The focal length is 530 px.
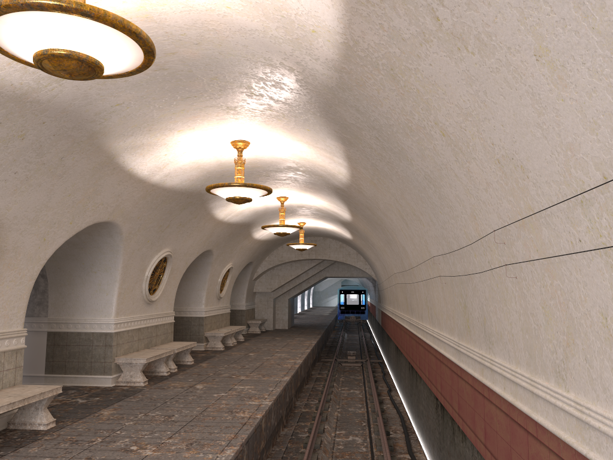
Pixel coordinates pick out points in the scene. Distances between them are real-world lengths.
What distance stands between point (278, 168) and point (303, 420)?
18.1 ft

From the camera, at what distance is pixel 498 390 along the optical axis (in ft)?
13.5

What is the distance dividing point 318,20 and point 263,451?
6992mm

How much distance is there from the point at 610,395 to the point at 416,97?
214cm

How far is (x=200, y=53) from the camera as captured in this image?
199 inches

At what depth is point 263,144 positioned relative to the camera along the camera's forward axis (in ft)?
26.9

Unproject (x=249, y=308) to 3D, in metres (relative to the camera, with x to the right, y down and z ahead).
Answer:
(-2.42, 3.33, 22.44)

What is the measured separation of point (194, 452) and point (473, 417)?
9.79ft

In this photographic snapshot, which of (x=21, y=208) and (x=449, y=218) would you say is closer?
(x=449, y=218)

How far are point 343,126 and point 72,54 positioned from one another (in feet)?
10.6

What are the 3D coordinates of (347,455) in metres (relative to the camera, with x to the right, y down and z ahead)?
(0.73, 4.01, 9.45)

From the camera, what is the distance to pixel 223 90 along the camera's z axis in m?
5.98

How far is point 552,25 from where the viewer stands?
1884 mm

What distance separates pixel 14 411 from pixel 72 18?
5.92 m

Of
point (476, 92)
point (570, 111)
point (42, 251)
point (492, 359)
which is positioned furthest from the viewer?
point (42, 251)

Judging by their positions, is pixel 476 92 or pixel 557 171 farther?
pixel 476 92

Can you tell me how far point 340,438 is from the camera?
1056 centimetres

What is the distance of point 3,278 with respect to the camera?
6624mm

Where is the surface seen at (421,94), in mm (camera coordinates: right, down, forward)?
(758, -888, 3492)

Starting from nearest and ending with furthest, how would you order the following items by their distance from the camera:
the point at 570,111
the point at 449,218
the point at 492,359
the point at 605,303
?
the point at 570,111 < the point at 605,303 < the point at 492,359 < the point at 449,218

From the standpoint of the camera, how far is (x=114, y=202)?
27.0ft

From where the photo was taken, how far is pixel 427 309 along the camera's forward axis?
321 inches

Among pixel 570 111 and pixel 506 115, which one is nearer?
pixel 570 111
